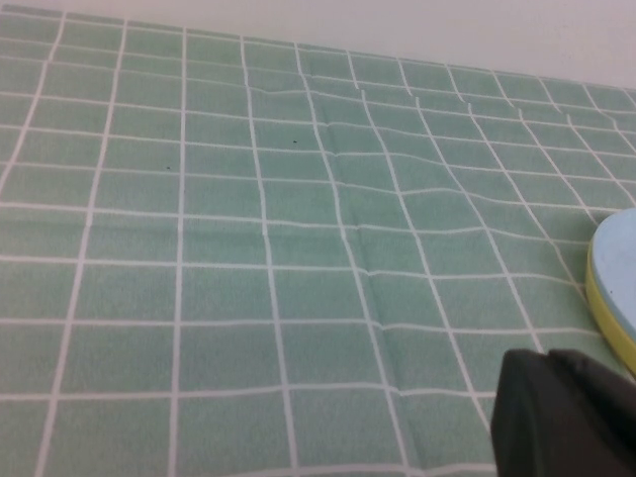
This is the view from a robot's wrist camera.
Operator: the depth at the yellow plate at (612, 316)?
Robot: 0.336 m
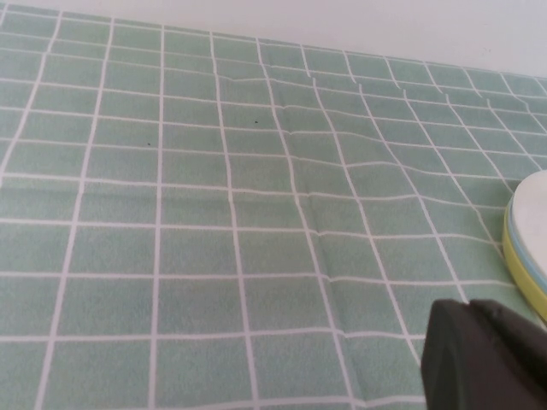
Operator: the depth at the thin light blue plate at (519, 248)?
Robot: 0.346 m
